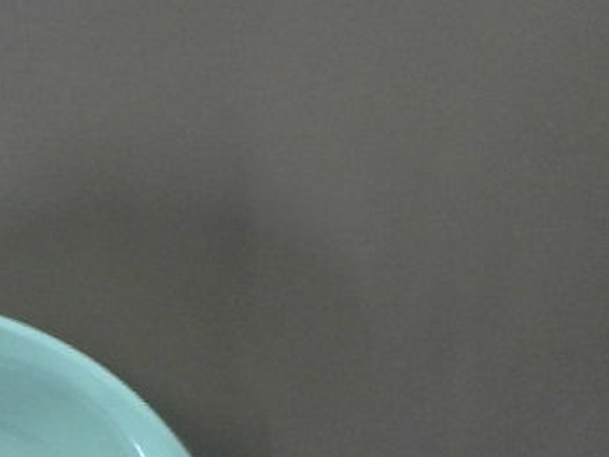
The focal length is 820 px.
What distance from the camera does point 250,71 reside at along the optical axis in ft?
0.567

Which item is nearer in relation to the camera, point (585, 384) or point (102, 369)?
point (102, 369)

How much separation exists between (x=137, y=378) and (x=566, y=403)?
9.1cm

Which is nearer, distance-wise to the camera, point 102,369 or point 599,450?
point 102,369

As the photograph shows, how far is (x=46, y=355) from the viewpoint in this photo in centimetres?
15.9

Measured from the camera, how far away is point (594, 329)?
18.4cm

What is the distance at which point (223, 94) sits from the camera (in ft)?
0.565

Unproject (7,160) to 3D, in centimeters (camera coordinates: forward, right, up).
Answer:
(16.7, -6.3, 1.4)

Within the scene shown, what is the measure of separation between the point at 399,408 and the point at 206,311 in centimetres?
4.6

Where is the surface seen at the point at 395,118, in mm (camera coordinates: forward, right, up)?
(177, 19, 23)

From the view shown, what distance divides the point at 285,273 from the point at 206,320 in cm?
2.0

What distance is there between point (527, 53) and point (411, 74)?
0.025 metres

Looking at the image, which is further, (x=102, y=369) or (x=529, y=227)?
(x=529, y=227)

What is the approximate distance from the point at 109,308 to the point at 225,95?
5.2cm

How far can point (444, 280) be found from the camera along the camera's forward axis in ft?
0.589

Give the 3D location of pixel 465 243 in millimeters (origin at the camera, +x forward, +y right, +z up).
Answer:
(180, 34, -3)

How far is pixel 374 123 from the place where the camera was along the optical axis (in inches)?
6.95

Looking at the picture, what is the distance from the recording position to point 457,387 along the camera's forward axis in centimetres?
18.1

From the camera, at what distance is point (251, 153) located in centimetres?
17.3

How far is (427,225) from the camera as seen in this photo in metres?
0.179
